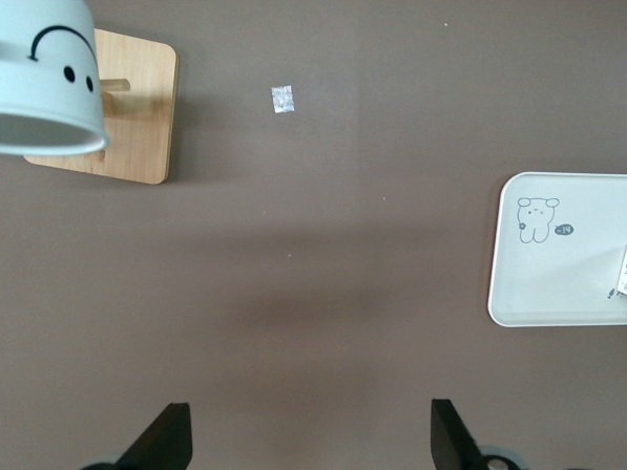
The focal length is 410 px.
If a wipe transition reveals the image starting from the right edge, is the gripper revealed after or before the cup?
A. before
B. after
A

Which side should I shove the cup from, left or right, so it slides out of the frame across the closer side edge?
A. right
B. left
A

